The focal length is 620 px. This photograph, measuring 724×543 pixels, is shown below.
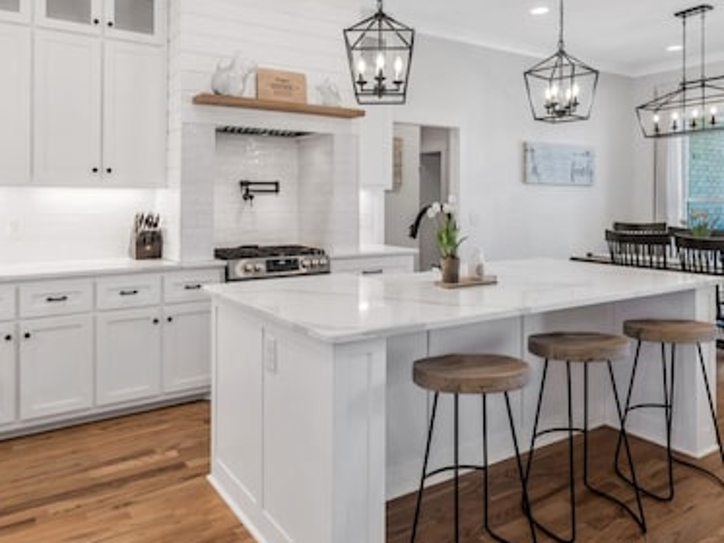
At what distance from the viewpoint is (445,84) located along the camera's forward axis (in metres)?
6.03

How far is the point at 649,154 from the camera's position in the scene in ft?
25.0

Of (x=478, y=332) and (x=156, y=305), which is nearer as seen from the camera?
(x=478, y=332)

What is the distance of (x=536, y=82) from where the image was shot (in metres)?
6.72

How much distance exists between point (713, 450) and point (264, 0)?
393 centimetres

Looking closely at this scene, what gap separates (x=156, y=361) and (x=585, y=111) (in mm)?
5721

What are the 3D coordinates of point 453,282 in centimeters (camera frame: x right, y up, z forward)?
(40, -5, 278)

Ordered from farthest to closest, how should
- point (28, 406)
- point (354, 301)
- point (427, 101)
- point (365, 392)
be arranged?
point (427, 101)
point (28, 406)
point (354, 301)
point (365, 392)

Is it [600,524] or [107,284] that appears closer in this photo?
[600,524]

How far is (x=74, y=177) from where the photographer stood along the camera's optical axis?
12.8ft

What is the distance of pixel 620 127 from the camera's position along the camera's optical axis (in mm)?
7629

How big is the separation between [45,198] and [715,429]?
13.6 feet

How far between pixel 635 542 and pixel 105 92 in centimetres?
379

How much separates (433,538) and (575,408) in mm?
1420

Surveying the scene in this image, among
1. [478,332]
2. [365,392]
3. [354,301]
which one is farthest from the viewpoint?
[478,332]

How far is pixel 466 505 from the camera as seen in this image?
273cm

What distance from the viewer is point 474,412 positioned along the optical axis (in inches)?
118

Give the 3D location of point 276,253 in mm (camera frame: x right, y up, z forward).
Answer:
(-598, 132, 4340)

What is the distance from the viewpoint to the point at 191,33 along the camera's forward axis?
405 cm

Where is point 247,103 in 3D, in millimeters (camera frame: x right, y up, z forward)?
(-767, 1125, 4126)

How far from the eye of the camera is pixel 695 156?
284 inches

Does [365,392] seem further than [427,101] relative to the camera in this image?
No

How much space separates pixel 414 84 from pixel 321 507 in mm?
4575
